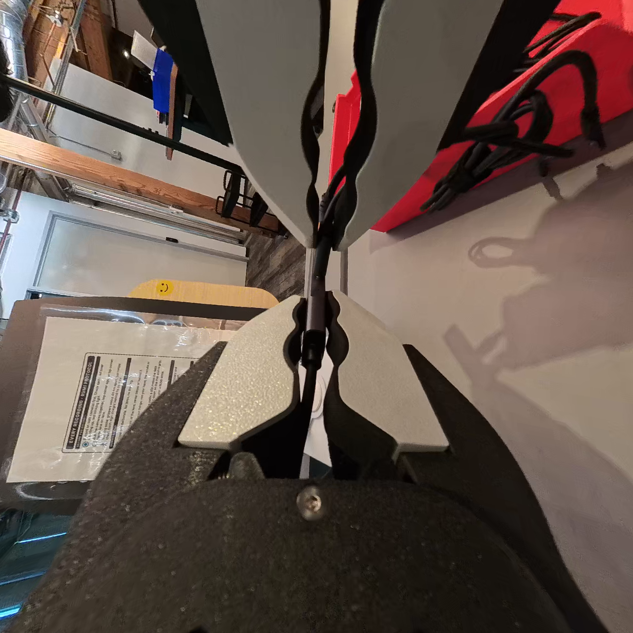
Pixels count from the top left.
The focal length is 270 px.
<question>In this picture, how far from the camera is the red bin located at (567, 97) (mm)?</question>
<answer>Roughly 188 millimetres.</answer>
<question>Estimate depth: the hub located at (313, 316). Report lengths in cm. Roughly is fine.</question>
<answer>About 11 centimetres.</answer>
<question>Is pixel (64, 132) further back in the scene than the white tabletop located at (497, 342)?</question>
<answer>Yes</answer>
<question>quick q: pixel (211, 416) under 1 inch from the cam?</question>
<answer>No</answer>
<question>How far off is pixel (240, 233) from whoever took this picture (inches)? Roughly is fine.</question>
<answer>The depth is 189 inches.</answer>
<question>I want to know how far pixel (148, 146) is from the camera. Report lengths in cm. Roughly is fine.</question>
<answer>I'd say 444 centimetres.</answer>
